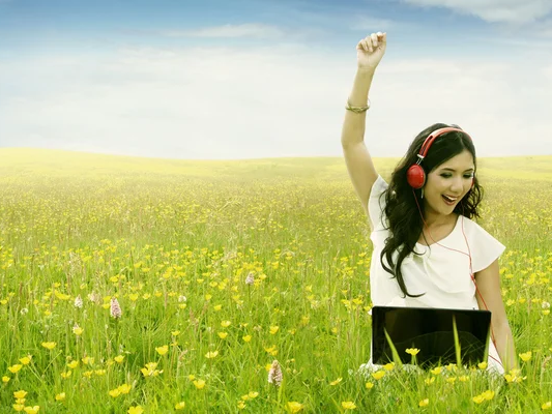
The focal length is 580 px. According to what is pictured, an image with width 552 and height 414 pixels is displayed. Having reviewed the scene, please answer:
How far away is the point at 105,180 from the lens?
30.8 meters

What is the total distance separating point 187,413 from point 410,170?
1.74 m

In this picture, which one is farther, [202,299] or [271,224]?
[271,224]

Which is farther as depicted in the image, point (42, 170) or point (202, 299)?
point (42, 170)

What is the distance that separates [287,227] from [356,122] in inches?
223

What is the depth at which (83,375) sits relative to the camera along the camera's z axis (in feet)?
10.6

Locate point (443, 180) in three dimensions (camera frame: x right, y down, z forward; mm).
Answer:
(942, -148, 3257)

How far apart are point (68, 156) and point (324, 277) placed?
5605 centimetres

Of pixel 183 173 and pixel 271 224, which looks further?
pixel 183 173

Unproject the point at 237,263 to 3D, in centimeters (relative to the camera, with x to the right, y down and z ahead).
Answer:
(-42, 61, 626)

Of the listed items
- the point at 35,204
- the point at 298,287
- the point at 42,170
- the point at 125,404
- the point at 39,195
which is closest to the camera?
the point at 125,404

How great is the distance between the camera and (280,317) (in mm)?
4654

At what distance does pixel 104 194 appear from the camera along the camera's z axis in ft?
59.8

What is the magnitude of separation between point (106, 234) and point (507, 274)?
19.7 ft

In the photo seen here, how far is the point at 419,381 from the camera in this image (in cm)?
277

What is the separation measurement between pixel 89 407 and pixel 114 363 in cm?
56

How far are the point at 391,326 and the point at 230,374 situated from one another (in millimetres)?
1014

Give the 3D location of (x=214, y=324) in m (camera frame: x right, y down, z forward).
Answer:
(-0.44, 0.85, 4.15)

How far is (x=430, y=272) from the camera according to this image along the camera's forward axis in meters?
3.30

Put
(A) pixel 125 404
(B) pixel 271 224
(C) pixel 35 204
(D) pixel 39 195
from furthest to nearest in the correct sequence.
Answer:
1. (D) pixel 39 195
2. (C) pixel 35 204
3. (B) pixel 271 224
4. (A) pixel 125 404

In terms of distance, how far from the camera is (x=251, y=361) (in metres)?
3.45

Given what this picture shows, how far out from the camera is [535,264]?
656 cm

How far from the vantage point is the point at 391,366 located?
2.72m
